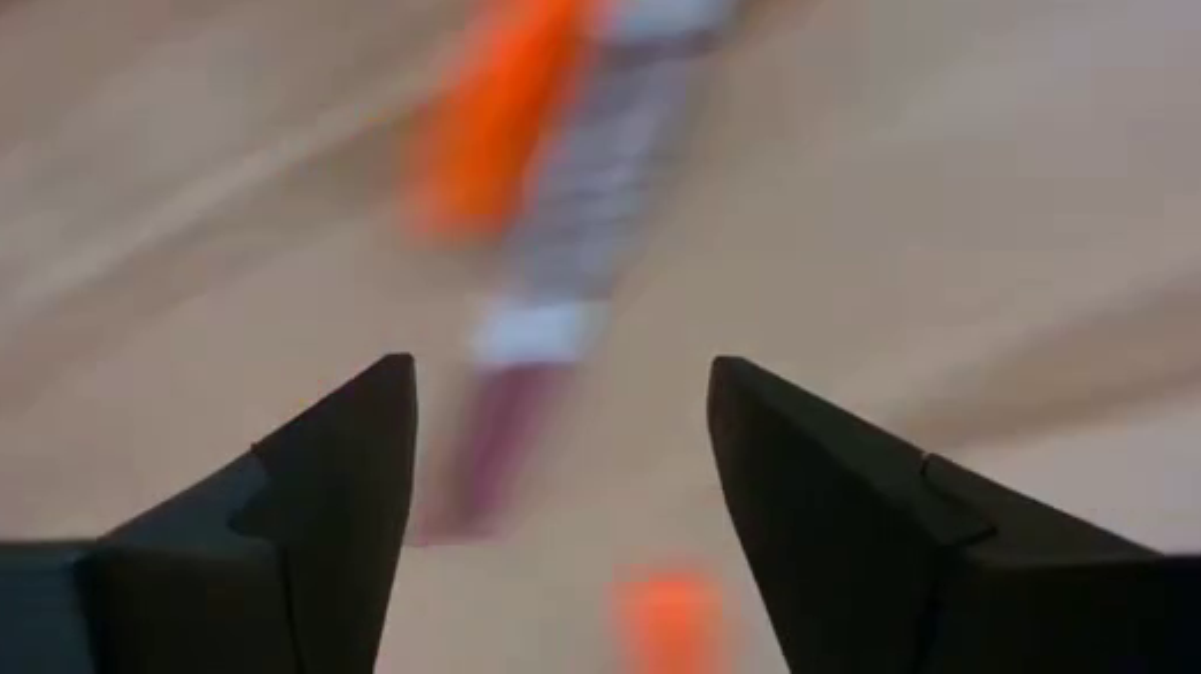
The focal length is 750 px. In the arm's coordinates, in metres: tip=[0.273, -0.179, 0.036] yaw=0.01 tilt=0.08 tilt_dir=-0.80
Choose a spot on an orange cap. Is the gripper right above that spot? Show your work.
Orange cap: at (668, 622)
Going straight down, the gripper lands at: (549, 287)
Gap right in the picture ≈ 0.031 m
Gap up in the picture ≈ -0.093 m
Picture right, in the arm's axes = (cos(yaw), sin(yaw)) = (cos(0.01), sin(0.01)) = (1.000, 0.010)
Picture up, in the arm's axes = (-sin(yaw), cos(yaw)) = (-0.010, 1.000)
Move = gap right × picture right + gap up × picture up = 0.031 × (1.000, 0.010) + (-0.093) × (-0.010, 1.000) = (0.032, -0.093) m
Target = tip + move = (0.273, -0.179) + (0.032, -0.093) = (0.305, -0.272) m
Distance to move = √(0.032² + (-0.093)²) = 0.098 m
Lined up (within 0.02 m)? 0.098 ≥ 0.02, so no
